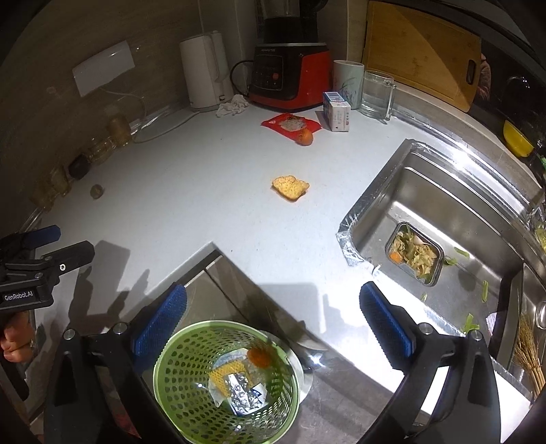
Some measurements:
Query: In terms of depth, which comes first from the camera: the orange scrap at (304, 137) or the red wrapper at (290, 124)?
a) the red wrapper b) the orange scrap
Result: b) the orange scrap
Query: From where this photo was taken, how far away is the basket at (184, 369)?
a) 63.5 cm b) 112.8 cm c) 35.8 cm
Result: c) 35.8 cm
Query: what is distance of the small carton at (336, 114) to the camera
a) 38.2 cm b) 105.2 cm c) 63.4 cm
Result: a) 38.2 cm
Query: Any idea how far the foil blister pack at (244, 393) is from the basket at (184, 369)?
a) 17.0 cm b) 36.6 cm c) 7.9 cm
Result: a) 17.0 cm
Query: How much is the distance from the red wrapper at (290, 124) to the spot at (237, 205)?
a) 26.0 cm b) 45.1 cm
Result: a) 26.0 cm
